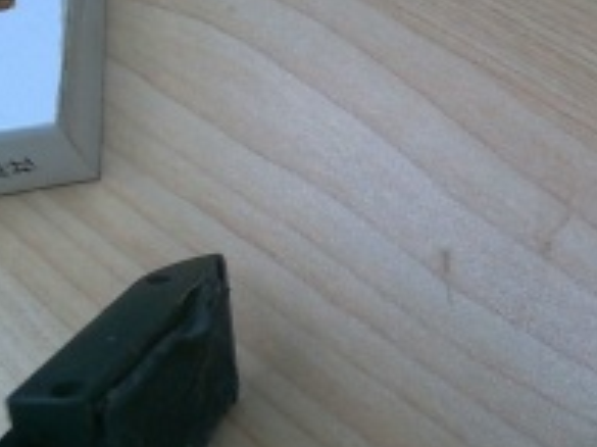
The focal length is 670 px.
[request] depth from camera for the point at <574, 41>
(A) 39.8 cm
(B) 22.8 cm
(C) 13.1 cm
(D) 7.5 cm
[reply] (C) 13.1 cm
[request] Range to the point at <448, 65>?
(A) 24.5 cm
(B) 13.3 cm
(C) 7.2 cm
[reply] (B) 13.3 cm
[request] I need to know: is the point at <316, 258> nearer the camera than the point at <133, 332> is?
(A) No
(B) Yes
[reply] (A) No
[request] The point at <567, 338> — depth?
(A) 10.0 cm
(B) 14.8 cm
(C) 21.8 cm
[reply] (A) 10.0 cm
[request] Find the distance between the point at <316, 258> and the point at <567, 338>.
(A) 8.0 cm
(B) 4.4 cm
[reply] (B) 4.4 cm
